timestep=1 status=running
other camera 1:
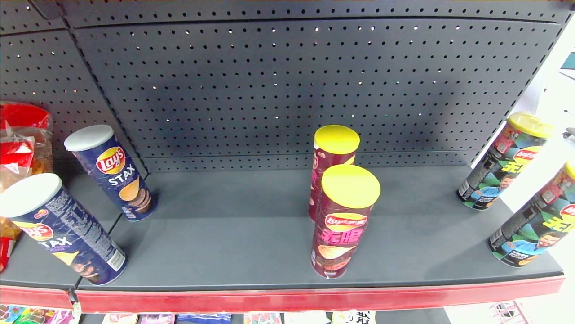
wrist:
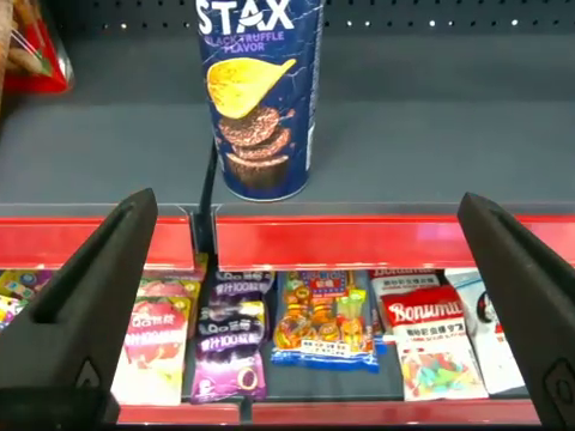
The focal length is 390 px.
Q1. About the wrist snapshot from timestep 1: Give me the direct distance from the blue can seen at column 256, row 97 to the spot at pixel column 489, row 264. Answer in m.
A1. 0.159

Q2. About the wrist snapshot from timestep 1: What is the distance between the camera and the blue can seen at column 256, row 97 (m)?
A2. 0.224

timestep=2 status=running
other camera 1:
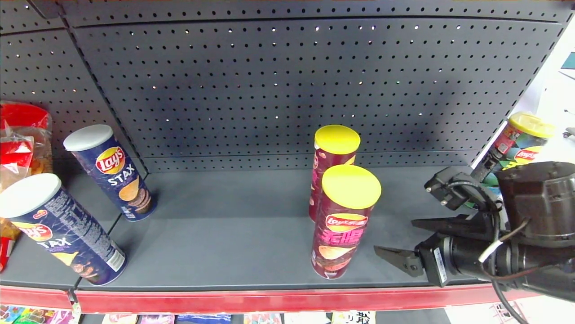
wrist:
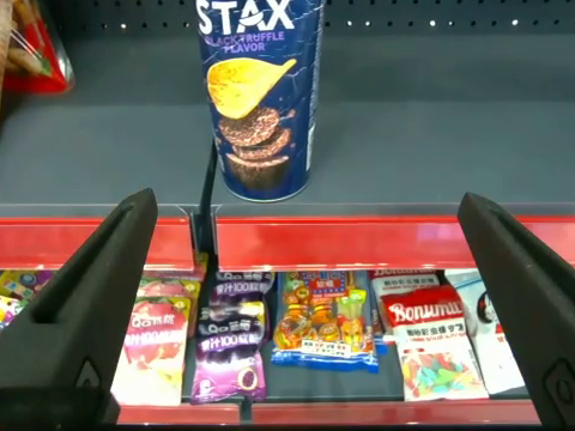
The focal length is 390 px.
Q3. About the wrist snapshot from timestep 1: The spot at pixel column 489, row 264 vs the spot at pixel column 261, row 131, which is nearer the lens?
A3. spot at pixel column 489, row 264

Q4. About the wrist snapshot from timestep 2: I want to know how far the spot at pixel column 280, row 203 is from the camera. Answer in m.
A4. 0.273

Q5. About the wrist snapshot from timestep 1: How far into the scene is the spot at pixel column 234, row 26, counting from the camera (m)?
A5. 0.200

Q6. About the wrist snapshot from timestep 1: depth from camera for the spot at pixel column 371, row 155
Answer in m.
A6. 0.316

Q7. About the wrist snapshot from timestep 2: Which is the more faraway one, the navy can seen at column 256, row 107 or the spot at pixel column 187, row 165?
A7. spot at pixel column 187, row 165

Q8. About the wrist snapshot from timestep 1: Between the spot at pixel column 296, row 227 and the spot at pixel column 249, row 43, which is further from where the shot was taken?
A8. spot at pixel column 296, row 227

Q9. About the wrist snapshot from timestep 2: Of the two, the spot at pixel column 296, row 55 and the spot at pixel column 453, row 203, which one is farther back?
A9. spot at pixel column 453, row 203

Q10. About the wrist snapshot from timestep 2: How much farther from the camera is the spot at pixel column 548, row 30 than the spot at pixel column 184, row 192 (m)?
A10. 0.187

